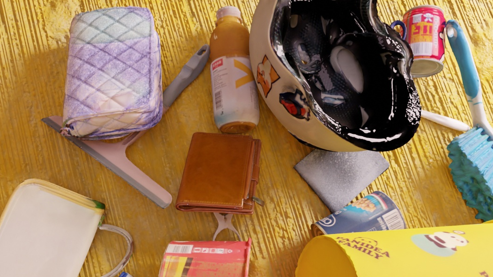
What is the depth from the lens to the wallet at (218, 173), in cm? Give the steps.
Edge pixels: (182, 174), (259, 174)
Actual span across the view ≈ 10.8 cm
Span in the image = 259 - 182 = 77 px
Focal length ≈ 430 px
Depth = focal length × actual span / span in the image = 430 × 10.8 / 77 = 60.3 cm
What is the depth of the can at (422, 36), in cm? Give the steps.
Edge pixels: (421, 5), (432, 75)
Actual span across the view ≈ 11.1 cm
Span in the image = √((432 - 421)² + (75 - 5)²) = 71 px
Depth = focal length × actual span / span in the image = 430 × 11.1 / 71 = 67.2 cm
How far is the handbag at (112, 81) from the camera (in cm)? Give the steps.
Edge pixels: (112, 7), (112, 138)
Actual span across the view ≈ 18.7 cm
Span in the image = 138 - 7 = 131 px
Depth = focal length × actual span / span in the image = 430 × 18.7 / 131 = 61.4 cm
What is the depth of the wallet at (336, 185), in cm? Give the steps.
Edge pixels: (321, 201), (379, 152)
Actual span across the view ≈ 11.5 cm
Span in the image = √((379 - 321)² + (201 - 152)²) = 76 px
Depth = focal length × actual span / span in the image = 430 × 11.5 / 76 = 65.1 cm
